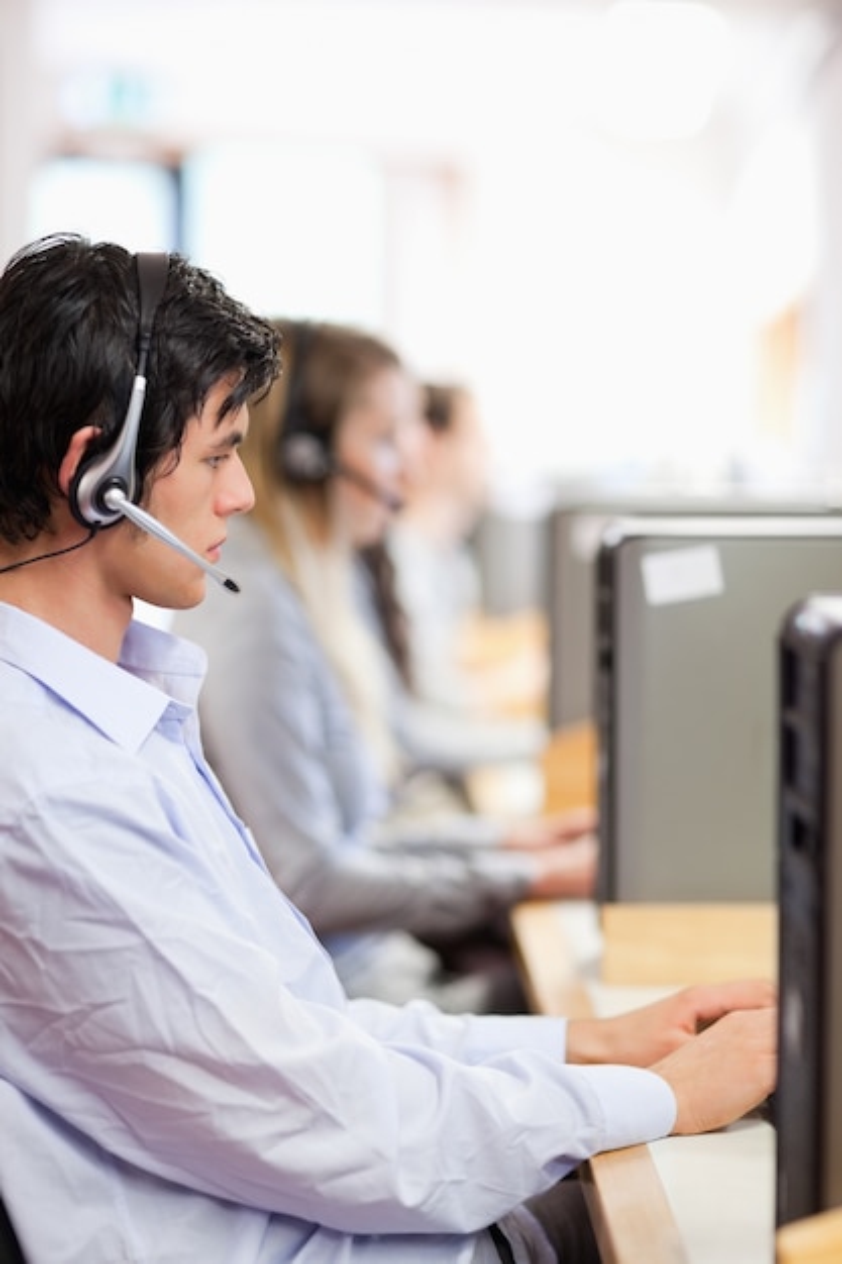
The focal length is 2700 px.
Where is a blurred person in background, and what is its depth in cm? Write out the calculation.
Location: (340, 703)
Opposite edges: (279, 322), (443, 1006)
Span in pixels = √((443 − 279)² + (1006 − 322)²) = 703 px
Actual span ≈ 75.0 cm
Distance = focal length × actual span / span in pixels = 2700 × 75.0 / 703 = 288.1 cm
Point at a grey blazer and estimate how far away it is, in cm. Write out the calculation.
Location: (328, 778)
Opposite edges: (211, 584), (433, 935)
Span in pixels = √((433 − 211)² + (935 − 584)²) = 415 px
Actual span ≈ 42.0 cm
Distance = focal length × actual span / span in pixels = 2700 × 42.0 / 415 = 273.3 cm
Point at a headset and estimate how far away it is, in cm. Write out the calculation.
Location: (118, 463)
Opposite edges: (126, 515), (142, 253)
Span in pixels = √((142 − 126)² + (515 − 253)²) = 262 px
Actual span ≈ 18.0 cm
Distance = focal length × actual span / span in pixels = 2700 × 18.0 / 262 = 185.5 cm
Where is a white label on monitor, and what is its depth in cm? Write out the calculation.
Location: (683, 576)
Opposite edges: (645, 580), (721, 568)
Span in pixels = √((721 − 645)² + (580 − 568)²) = 77 px
Actual span ≈ 6.8 cm
Distance = focal length × actual span / span in pixels = 2700 × 6.8 / 77 = 238.4 cm
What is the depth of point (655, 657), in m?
2.38
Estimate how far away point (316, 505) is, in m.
2.98
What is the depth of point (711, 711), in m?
2.40
